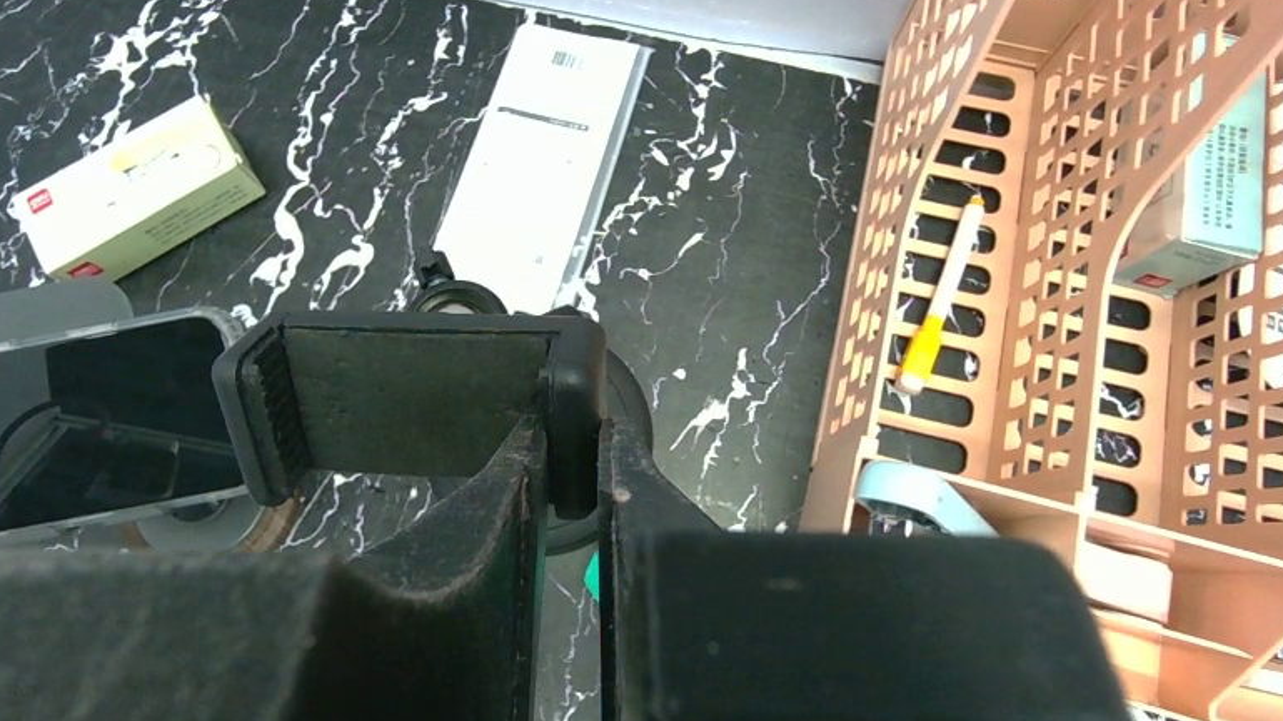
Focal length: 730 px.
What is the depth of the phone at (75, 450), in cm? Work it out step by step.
True size ≈ 7.3 cm
Endpoints: (54, 338), (89, 523)
Apparent size = sqrt((89 - 54)^2 + (523 - 338)^2) = 188 px
Depth = focal length * true size / apparent size = 730 * 7.3 / 188 = 28.3 cm
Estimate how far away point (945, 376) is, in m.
0.363
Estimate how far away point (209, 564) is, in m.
0.033
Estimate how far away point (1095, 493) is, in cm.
34.1
